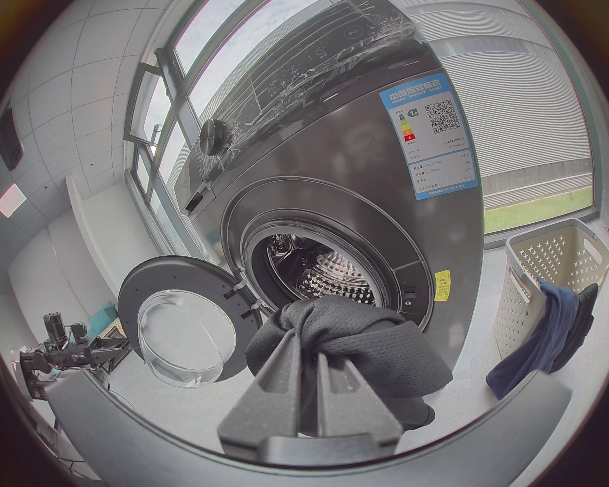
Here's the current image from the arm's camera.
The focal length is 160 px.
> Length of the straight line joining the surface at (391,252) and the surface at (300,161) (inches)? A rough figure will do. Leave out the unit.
6
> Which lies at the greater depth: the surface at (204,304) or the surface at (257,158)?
surface at (204,304)
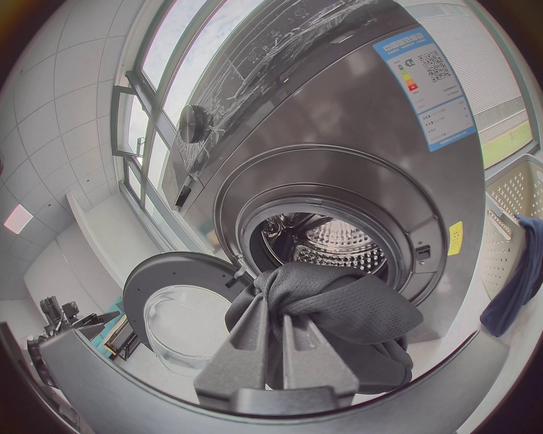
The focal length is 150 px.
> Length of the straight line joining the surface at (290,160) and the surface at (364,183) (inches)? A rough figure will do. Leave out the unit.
4
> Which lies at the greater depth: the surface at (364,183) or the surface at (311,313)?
surface at (364,183)
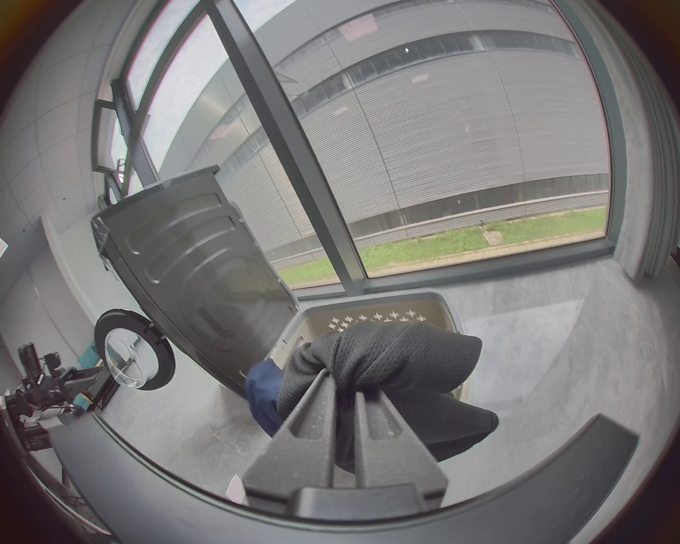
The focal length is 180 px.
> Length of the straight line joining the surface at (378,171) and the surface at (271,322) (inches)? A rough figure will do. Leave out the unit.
29
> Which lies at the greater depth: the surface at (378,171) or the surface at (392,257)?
surface at (392,257)
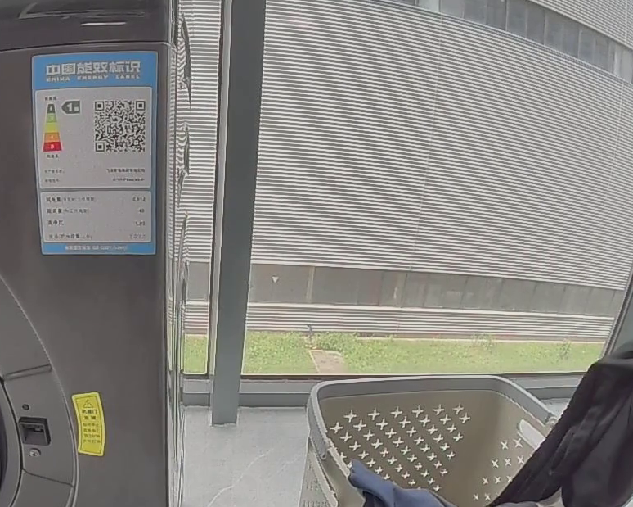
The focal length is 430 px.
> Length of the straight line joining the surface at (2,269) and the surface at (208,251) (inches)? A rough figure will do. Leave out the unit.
30
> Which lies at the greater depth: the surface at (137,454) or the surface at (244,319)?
surface at (244,319)
